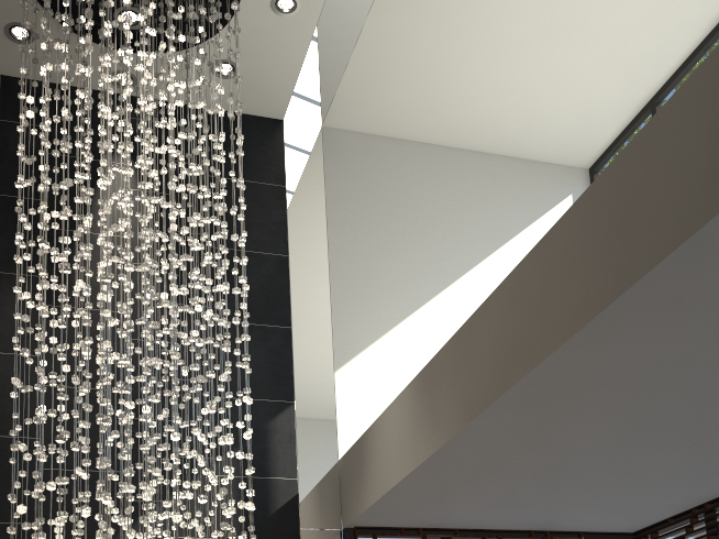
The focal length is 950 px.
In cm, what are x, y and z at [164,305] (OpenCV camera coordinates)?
(-107, 20, 540)

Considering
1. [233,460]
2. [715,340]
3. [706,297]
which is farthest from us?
[233,460]

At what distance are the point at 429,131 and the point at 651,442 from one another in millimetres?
3674

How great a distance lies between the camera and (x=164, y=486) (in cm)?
607

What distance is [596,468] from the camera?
5.29 m

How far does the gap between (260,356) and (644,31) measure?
11.1 ft

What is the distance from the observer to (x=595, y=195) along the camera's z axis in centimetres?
371

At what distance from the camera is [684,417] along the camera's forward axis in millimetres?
4596

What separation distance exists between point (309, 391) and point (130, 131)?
2.19 m

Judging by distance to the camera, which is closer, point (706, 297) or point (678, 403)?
point (706, 297)

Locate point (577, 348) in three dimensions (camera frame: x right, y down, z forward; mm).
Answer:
(860, 300, 3804)

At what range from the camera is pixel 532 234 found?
7963 millimetres

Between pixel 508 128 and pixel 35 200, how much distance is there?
3562mm

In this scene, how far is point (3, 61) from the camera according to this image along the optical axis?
7047 mm

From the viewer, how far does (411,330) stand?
7.20 m

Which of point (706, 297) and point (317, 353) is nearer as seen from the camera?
point (706, 297)

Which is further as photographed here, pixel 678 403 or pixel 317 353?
pixel 317 353

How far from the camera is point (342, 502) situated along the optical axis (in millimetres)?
6354

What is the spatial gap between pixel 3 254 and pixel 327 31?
258cm

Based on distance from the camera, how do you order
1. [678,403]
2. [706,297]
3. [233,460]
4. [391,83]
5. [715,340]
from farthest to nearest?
[391,83]
[233,460]
[678,403]
[715,340]
[706,297]

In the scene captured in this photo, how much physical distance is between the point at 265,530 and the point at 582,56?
13.0 feet

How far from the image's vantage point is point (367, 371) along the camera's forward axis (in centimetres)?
693

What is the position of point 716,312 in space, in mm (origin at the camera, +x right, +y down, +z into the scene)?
(1316, 155, 3589)
